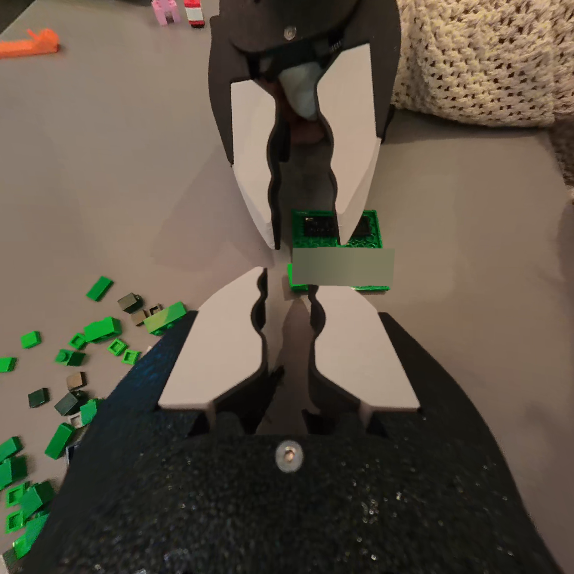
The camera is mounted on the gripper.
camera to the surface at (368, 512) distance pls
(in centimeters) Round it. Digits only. 4
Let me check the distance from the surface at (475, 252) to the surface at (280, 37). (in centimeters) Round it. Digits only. 18
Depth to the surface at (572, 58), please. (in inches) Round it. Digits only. 7
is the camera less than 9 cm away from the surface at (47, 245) no
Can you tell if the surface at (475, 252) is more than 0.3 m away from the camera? no
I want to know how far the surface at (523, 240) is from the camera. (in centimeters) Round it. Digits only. 19
